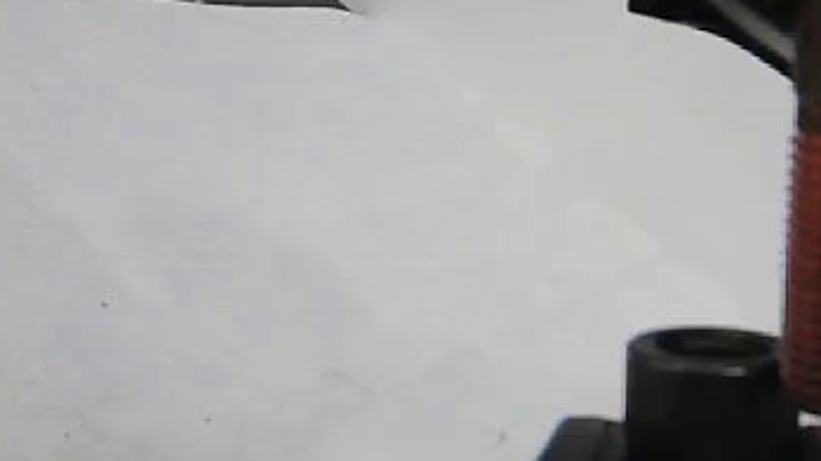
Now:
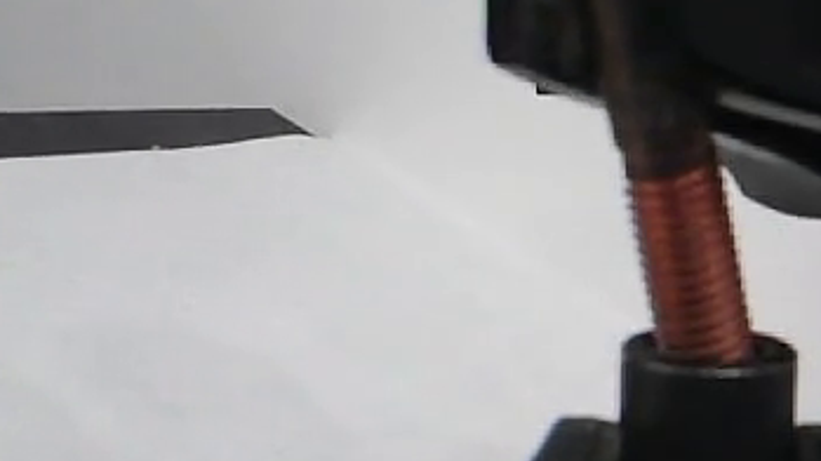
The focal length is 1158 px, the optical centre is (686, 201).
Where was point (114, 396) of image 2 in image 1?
[142, 235]
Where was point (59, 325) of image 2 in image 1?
[92, 159]
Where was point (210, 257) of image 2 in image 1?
[243, 115]
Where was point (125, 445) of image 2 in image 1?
[150, 285]
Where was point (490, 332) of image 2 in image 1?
[511, 229]
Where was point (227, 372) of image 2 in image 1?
[253, 229]
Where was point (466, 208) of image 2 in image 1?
[497, 104]
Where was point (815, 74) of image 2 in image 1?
moved
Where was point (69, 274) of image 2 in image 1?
[104, 111]
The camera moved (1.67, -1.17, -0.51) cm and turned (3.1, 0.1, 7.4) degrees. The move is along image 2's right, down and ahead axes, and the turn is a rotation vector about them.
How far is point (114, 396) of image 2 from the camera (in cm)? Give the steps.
In image 1: (142, 235)
Lens distortion: small
Corrected for the turn = (142, 235) rotated by (-3.1, -0.1, -7.4) degrees = (150, 368)
Disparity in x = 150 - 114 = 36 px
Pixels from centre = 150 - 686 = -536 px
Depth = (focal length · move right - pixels from centre · move ahead) / disparity = (1158 · 1.67 - (-536) · (-0.51)) / 36 = (1933.86 - 273.36) / 36 = 1660.5 / 36 = 46.1 cm
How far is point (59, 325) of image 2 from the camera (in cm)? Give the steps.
In image 1: (92, 159)
Lens distortion: too large to triangulate
Depth ≈ 49.8 cm
